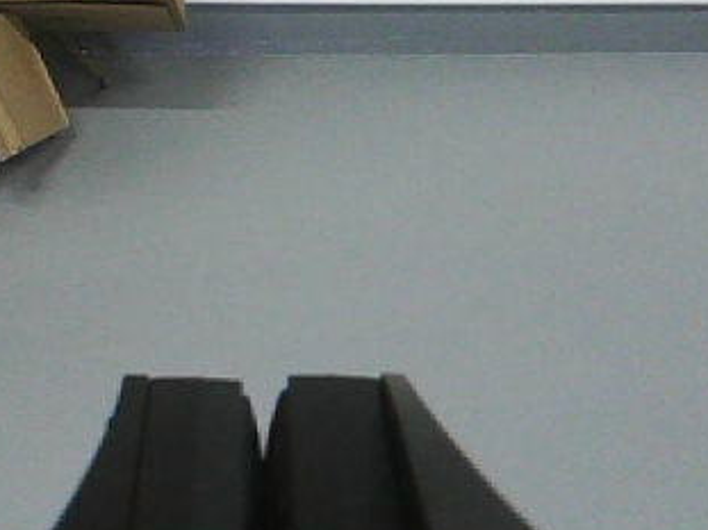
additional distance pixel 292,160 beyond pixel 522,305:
0.9 feet
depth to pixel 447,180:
6.1 feet
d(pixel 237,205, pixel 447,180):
1.1 feet
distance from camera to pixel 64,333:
5.0 feet
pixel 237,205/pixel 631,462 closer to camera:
pixel 631,462
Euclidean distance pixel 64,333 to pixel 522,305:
2.1 feet
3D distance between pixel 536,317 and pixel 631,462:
0.9 feet
